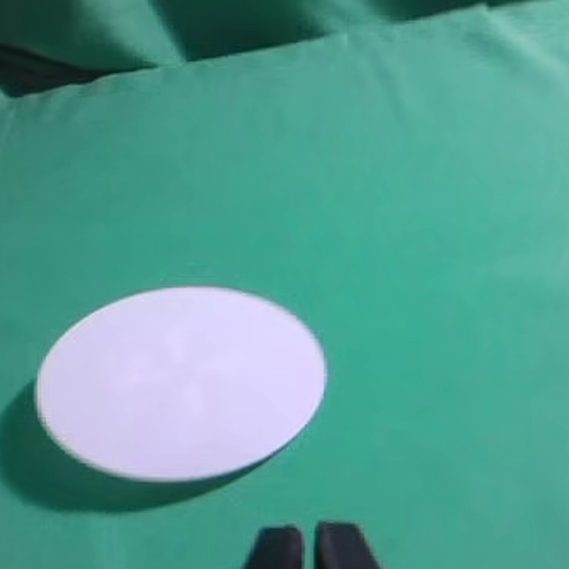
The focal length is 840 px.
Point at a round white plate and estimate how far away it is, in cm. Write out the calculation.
Position in the image: (184, 384)
Edge pixels: (36, 393), (326, 375)
Size in the image = √((326 − 36)² + (393 − 375)²) = 291 px
Actual size ≈ 11.9 cm
Depth = focal length × actual size ÷ size in the image = 840 × 11.9 ÷ 291 = 34.4 cm
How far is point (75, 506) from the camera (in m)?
0.309
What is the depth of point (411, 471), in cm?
30.2
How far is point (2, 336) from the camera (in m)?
0.401
